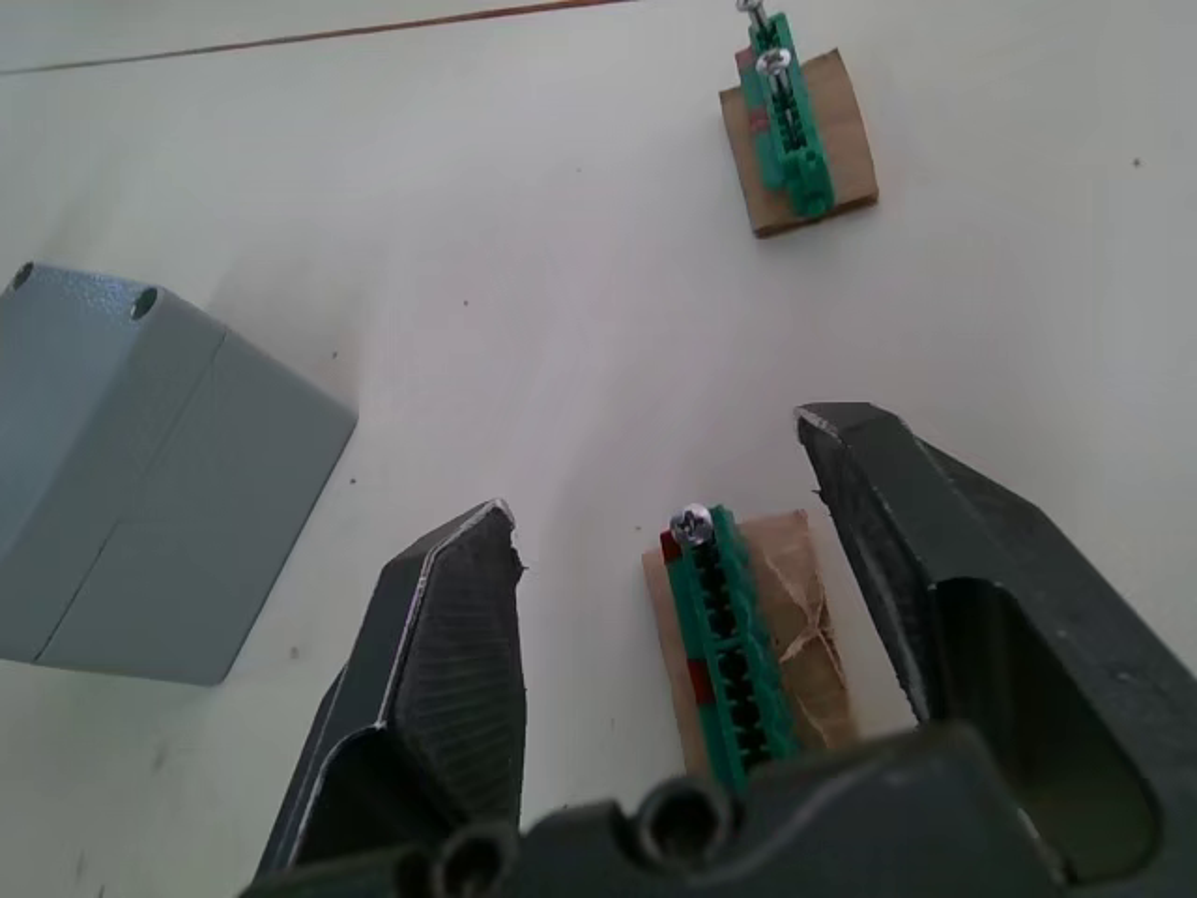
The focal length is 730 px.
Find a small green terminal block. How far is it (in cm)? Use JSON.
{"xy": [745, 715], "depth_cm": 10.2}
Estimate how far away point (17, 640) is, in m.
0.13
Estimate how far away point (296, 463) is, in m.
0.16
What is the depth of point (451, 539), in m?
0.09
